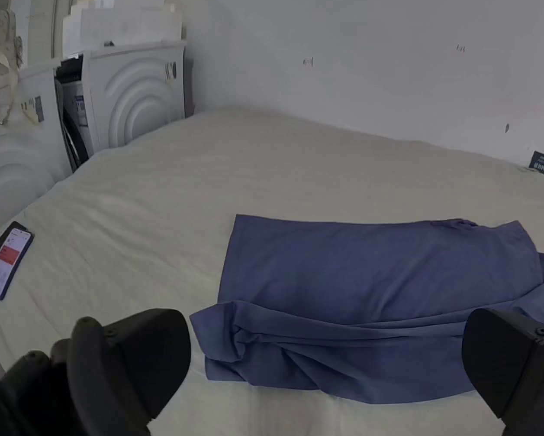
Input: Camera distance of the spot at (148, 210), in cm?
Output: 45 cm
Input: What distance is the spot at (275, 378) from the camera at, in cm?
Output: 23 cm
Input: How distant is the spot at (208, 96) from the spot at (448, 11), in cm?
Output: 121 cm
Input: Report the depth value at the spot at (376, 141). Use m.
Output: 0.83 m
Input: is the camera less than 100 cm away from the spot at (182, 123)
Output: yes
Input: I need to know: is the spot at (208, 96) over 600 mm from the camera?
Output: yes
